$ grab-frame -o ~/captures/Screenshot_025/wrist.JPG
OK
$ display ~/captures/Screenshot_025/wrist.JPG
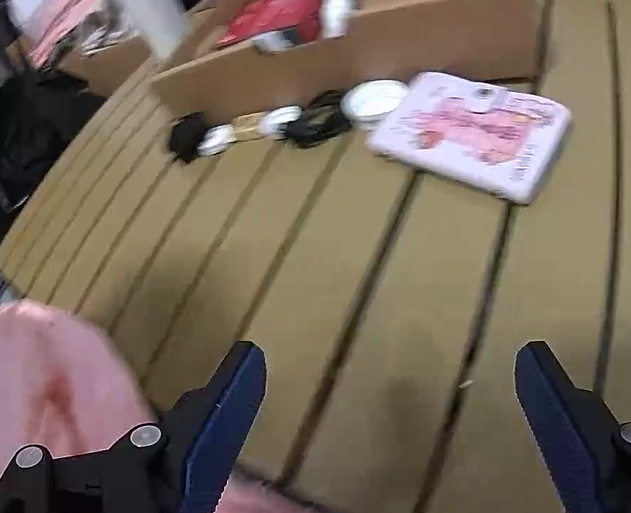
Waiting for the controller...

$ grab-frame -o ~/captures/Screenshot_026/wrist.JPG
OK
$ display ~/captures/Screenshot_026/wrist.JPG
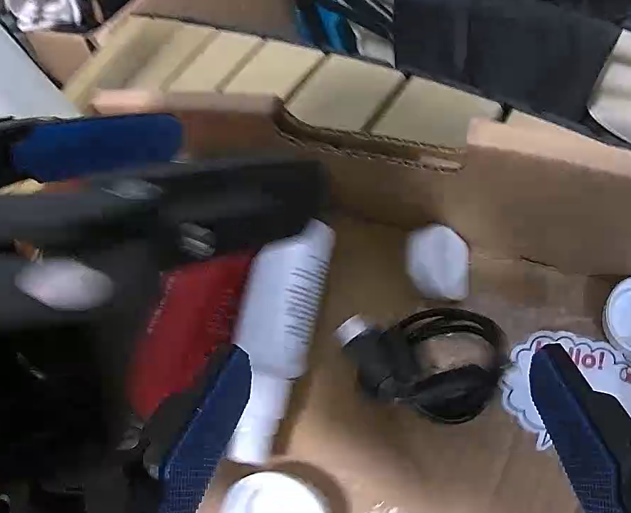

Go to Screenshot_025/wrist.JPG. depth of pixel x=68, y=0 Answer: 1107 mm or so.
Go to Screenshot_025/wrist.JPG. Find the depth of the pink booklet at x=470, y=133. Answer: Roughly 229 mm from the viewpoint.
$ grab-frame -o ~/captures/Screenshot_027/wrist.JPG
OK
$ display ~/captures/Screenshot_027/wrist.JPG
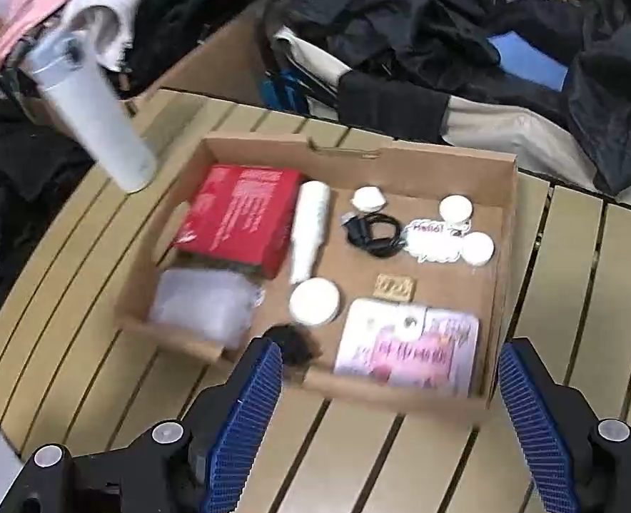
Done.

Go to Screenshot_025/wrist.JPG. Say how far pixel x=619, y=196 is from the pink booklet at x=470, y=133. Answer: I'd say 91 mm.
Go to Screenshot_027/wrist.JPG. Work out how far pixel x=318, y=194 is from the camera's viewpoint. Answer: 410 mm from the camera.
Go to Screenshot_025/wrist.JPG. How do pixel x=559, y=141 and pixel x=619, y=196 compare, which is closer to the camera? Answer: Pixel x=619, y=196 is nearer the lens.
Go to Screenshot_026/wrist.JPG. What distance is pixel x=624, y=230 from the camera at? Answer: Close to 110 mm.
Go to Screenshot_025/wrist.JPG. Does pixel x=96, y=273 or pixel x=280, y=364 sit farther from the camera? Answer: Farther: pixel x=96, y=273
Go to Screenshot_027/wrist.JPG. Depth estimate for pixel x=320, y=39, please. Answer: 571 mm or so.
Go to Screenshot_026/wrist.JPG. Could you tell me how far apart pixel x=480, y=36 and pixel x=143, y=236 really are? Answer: ~246 mm
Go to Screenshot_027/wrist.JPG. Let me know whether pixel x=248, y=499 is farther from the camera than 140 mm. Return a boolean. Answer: True
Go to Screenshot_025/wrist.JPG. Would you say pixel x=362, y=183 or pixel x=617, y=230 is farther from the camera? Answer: I'd go with pixel x=362, y=183.
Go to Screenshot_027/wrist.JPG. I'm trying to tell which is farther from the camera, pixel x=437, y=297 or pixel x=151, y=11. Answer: Pixel x=151, y=11 is more distant.
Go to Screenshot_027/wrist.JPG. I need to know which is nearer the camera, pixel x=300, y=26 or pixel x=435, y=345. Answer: Pixel x=435, y=345 is closer to the camera.
